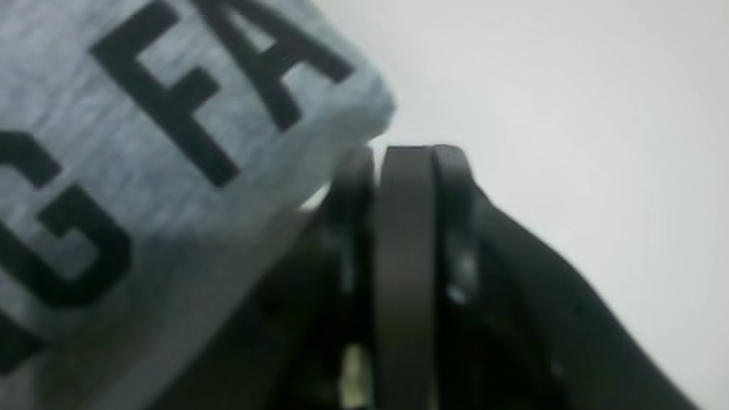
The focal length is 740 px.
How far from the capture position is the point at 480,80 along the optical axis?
0.18m

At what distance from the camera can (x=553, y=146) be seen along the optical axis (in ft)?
0.60

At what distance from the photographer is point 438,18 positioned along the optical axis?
18.3 cm

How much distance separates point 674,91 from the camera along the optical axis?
18.6 cm

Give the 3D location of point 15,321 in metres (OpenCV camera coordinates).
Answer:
(-0.069, 0.024, 0.159)

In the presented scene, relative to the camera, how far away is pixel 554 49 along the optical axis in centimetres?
18.5

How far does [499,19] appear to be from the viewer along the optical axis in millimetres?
184

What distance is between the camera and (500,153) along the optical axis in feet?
0.60

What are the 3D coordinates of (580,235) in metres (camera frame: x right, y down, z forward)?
(0.055, 0.008, 0.182)

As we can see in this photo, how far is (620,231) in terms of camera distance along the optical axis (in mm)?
183

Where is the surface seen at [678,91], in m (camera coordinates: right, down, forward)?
(0.082, -0.030, 0.186)

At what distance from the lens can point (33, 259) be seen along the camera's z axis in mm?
160
